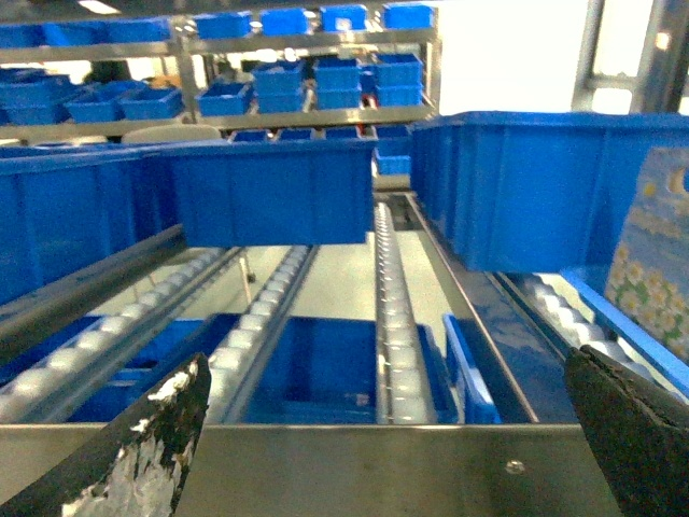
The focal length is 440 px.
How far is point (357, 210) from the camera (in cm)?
72.9
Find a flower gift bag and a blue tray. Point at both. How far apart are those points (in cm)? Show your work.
Flower gift bag: at (649, 271), depth: about 34.5 cm
Blue tray: at (248, 194), depth: about 72.6 cm
Gap in the image plane: about 43.3 cm
Depth gap = 72.6 - 34.5 = 38.1 cm
Distance = sqrt(gap in the image plane^2 + depth gap^2) = sqrt(43.3^2 + 38.1^2) = 57.7 cm
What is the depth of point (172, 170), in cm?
72.0
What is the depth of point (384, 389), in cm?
33.0
